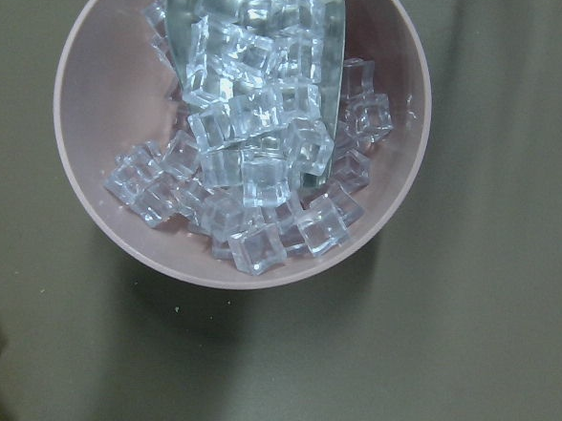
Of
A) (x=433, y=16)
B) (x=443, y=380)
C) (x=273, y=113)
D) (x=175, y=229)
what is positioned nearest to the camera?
(x=273, y=113)

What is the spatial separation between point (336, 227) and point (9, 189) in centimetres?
24.8

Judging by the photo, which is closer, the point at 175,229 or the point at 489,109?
the point at 175,229

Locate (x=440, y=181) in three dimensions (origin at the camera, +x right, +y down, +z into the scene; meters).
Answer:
(0.117, -0.021, 0.324)

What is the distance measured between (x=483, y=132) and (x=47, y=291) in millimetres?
340

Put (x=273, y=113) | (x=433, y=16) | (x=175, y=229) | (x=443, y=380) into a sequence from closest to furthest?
1. (x=273, y=113)
2. (x=175, y=229)
3. (x=443, y=380)
4. (x=433, y=16)

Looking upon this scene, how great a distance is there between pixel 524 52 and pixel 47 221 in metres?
0.38

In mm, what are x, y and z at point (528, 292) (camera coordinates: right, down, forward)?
(177, 59, 316)

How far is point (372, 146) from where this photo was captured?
0.29 meters

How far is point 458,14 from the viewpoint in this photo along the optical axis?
13.19 inches

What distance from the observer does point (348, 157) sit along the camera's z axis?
285mm

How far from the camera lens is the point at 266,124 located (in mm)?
240

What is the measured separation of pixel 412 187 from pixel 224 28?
17.3 cm

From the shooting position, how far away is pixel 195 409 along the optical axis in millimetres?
313

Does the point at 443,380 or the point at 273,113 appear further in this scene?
the point at 443,380

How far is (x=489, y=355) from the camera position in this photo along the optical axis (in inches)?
12.31

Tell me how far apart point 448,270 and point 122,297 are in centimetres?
23.6

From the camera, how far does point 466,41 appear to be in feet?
1.09

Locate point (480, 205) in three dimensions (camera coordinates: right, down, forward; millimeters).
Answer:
(146, -4, 322)

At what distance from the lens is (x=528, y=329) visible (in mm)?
314

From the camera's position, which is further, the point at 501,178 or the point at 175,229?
the point at 501,178

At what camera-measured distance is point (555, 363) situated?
312mm

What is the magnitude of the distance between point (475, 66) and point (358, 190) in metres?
0.14
